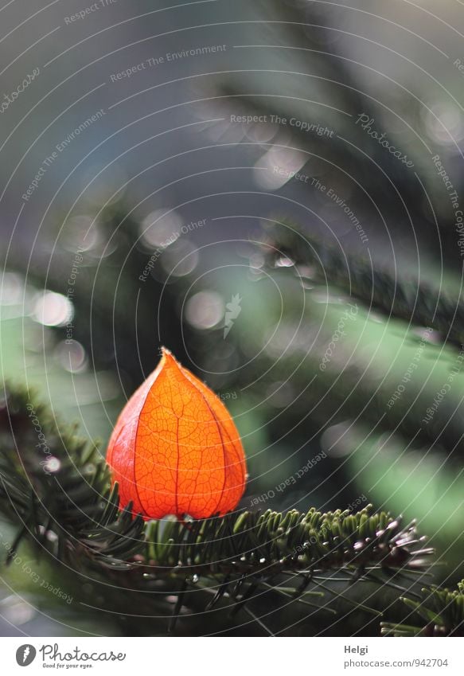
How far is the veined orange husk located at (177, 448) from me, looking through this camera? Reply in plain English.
Depth: 24.9cm.
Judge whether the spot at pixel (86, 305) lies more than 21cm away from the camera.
Yes.
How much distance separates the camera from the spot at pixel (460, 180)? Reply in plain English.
I'd estimate 34.0cm.
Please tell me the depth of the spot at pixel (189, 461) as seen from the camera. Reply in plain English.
Maybe 24.9cm.
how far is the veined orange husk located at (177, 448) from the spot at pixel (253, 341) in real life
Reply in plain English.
Close to 12.9cm.
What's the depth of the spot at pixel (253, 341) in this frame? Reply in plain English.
About 37.2cm.
